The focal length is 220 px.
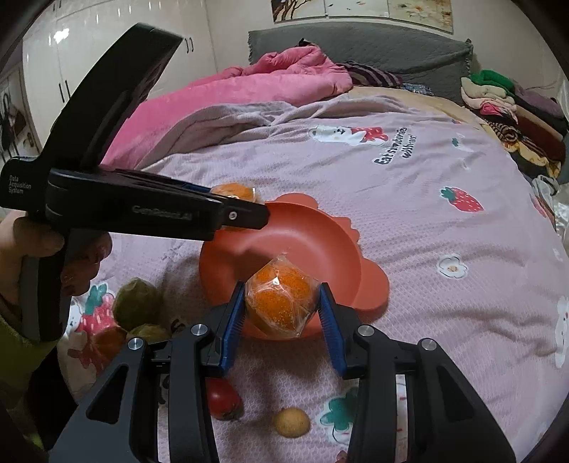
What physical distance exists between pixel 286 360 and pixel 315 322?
0.04m

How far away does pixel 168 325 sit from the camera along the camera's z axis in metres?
0.17

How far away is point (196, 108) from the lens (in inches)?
16.44

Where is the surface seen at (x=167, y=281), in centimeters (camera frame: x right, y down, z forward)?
(-11.4, 4.7, 19.4)

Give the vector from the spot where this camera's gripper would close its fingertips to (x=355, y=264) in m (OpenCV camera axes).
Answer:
(0.059, -0.013, 0.039)

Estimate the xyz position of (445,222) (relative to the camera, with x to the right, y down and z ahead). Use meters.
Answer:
(0.187, -0.014, 0.199)

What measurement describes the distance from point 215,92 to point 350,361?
2.002ft

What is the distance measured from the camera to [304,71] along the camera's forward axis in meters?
1.11

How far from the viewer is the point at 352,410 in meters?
0.10

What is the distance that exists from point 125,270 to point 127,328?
0.09 metres

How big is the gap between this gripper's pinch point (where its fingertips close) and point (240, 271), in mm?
76

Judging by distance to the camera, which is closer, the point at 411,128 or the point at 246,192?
the point at 246,192

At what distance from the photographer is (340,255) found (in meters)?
0.19

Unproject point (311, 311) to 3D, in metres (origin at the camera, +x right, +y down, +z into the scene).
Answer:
(0.015, 0.037, 0.101)

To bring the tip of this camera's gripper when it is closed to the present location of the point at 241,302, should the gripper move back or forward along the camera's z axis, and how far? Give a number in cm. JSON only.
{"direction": "back", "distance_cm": 2.9}

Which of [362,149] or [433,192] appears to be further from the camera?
[362,149]

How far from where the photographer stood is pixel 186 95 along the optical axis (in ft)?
1.48

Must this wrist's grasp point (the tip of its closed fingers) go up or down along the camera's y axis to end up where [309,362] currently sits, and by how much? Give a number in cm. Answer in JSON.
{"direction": "down", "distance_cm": 5.1}

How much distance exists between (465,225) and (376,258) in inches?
5.29

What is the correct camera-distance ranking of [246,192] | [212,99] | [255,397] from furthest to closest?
[212,99], [246,192], [255,397]

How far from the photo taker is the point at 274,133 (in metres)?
0.42

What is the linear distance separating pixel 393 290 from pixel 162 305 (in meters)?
0.21

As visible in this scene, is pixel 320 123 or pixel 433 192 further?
pixel 320 123

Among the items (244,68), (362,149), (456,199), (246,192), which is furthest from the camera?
(244,68)

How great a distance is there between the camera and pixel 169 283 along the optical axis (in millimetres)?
193

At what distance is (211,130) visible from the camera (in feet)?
1.33

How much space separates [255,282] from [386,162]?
0.31 meters
